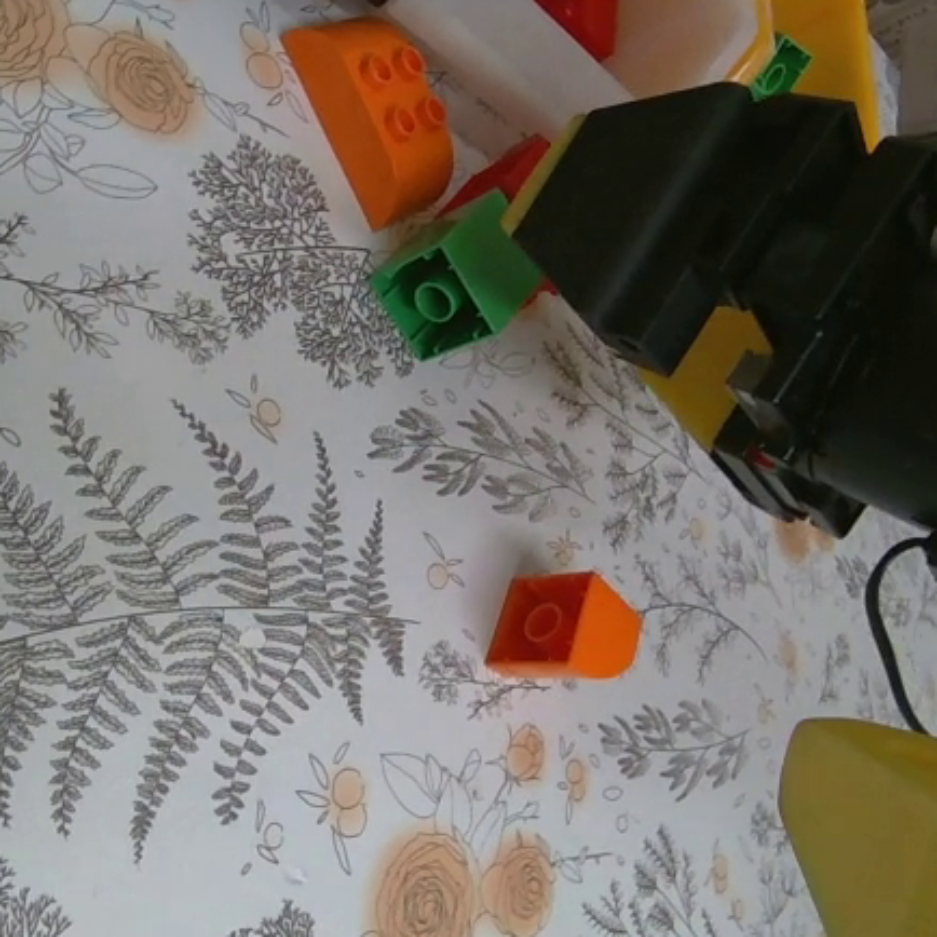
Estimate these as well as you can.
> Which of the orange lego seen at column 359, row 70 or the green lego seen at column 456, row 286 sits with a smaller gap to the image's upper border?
the orange lego
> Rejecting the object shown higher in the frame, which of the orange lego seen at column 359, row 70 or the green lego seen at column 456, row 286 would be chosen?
the green lego
